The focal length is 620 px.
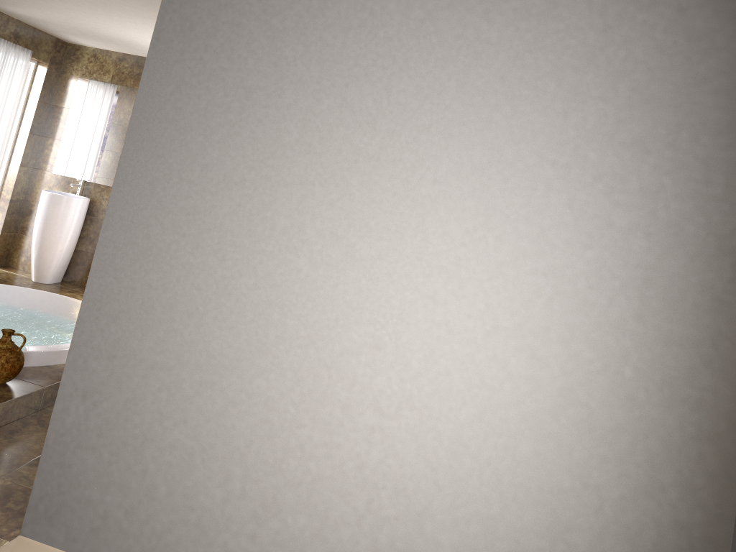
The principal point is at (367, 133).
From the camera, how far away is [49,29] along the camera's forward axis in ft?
20.7

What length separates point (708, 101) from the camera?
6.92 ft

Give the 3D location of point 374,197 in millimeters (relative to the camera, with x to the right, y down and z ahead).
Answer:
(25, 232, 2246)

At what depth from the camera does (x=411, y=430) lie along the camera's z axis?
2.10 m

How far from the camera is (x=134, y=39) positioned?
5.85 metres

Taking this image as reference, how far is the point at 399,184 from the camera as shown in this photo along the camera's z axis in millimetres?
2238

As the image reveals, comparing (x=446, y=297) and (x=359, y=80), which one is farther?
(x=359, y=80)

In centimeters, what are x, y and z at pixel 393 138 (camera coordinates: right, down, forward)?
(9, 2, 227)

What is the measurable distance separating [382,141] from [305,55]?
17.7 inches

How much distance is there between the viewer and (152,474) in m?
2.22

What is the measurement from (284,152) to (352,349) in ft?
2.45

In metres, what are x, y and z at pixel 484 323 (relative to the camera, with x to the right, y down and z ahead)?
(0.40, 0.65, 2.12)

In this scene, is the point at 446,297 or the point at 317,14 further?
the point at 317,14

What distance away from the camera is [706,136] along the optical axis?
6.87ft

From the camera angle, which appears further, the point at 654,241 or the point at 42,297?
the point at 42,297

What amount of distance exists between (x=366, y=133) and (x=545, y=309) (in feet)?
2.85

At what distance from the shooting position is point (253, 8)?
243cm

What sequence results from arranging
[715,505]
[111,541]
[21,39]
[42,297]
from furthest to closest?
[21,39], [42,297], [111,541], [715,505]

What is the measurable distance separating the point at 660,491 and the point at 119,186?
2149mm

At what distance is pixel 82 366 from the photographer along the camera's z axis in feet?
7.63

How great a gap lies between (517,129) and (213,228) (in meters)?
1.17

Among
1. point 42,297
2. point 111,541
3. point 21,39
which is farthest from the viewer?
point 21,39

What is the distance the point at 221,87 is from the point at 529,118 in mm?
1164
